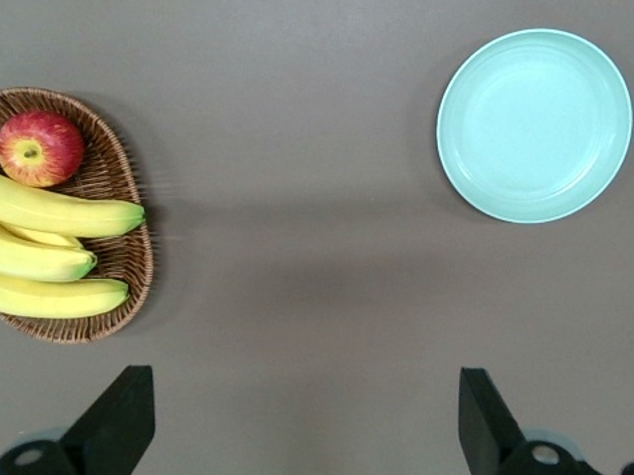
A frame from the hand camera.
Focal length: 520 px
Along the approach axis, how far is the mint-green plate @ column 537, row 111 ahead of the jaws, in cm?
~37.9cm
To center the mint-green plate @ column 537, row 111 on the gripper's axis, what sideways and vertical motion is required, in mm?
right: 213mm, then up: 104mm
